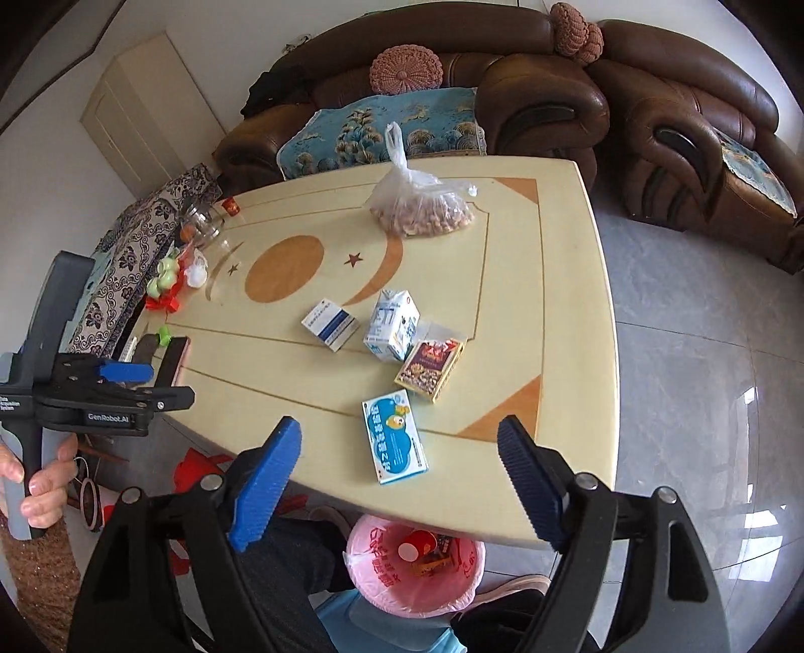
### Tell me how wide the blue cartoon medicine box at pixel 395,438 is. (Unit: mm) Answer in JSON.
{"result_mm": 61}

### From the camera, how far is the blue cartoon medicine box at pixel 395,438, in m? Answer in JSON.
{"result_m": 0.36}

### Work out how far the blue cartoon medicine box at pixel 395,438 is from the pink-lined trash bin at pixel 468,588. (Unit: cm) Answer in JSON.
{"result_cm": 34}

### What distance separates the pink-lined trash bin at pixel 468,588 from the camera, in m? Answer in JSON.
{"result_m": 0.40}

